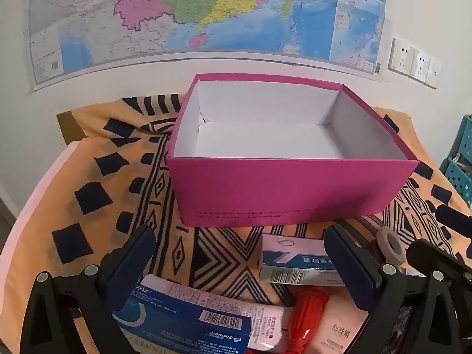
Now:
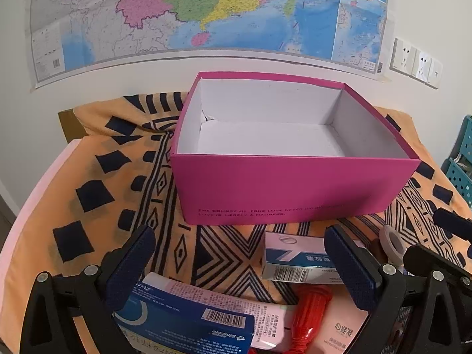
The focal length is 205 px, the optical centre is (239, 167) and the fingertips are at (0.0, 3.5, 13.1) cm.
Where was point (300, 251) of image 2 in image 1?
[297, 253]
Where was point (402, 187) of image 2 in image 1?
[400, 187]
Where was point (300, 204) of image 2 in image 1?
[297, 206]
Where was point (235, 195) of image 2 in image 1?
[232, 200]
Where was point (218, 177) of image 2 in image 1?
[216, 179]
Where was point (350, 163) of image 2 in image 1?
[348, 164]
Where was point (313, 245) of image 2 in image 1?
[311, 246]
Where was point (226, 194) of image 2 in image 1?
[222, 199]
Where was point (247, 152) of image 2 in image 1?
[245, 155]
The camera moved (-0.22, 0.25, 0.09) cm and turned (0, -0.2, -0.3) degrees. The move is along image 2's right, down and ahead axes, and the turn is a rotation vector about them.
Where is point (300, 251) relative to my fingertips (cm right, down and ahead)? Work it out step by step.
Same point in image 1: (297, 253)
Lens distortion: too large to triangulate
Depth by eye ≈ 17.1 cm
Right of the camera ≈ 5.6 cm
Down from the camera ≈ 7.7 cm
Offset = (right, down, depth) - fingertips = (5.6, 7.7, 17.1) - (0.0, 3.5, 13.1) = (5.6, 4.2, 4.0) cm
If I closed now, would that point be between the fingertips? no
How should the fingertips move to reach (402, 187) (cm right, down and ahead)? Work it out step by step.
Same point in image 1: (400, 187)
Lens distortion: too large to triangulate
Depth by eye ≈ 21.4 cm
Right of the camera ≈ 22.2 cm
Down from the camera ≈ 2.7 cm
Offset = (right, down, depth) - fingertips = (22.2, 2.7, 21.4) - (0.0, 3.5, 13.1) = (22.2, -0.8, 8.3) cm
If I closed now, would that point be between the fingertips? no
